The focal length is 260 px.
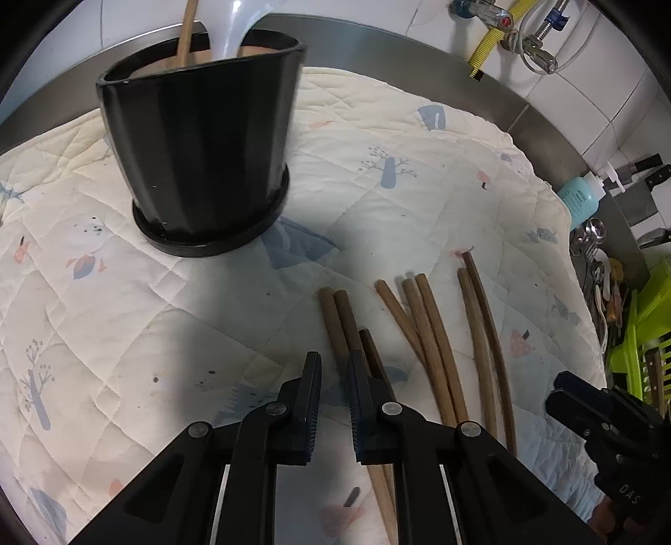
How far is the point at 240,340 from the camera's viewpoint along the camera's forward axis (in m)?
0.126

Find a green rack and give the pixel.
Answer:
(641,335)

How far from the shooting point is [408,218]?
19.1 centimetres

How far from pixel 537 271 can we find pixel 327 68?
0.306m

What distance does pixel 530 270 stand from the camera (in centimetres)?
21.2

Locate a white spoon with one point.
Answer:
(235,29)

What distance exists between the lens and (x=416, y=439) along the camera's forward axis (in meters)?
0.063

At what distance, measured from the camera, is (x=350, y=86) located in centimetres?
21.0

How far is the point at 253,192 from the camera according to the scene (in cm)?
12.5

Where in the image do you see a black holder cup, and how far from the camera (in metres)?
(201, 164), 0.087 metres

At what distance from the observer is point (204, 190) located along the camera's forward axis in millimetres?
102

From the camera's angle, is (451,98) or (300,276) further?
(451,98)

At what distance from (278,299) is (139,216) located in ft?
0.350

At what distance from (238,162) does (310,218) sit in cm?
7.5

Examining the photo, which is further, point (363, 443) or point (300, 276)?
point (300, 276)

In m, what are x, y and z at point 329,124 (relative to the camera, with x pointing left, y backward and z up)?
(0.006, -0.221, 0.168)

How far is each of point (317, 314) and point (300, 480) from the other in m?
0.091

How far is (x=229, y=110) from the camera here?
7.2 cm

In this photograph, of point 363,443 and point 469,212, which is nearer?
point 363,443

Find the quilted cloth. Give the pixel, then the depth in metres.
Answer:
(125, 318), 0.111 metres

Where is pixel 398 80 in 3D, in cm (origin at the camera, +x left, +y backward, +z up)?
(-7.6, -23.0, 25.6)
